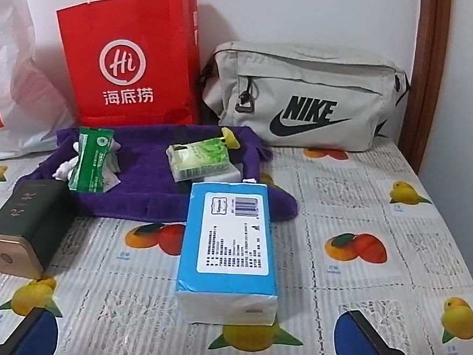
If a camera held a short fixed distance away must tile images to capture a whole object, which of the blue tissue pack or the grey Nike bag at (307,95) would need fewer tiles?
The blue tissue pack
Is it a mistake to try to cover the blue tissue pack with a cloth cut exactly to the outline of the grey Nike bag at (307,95)?
No
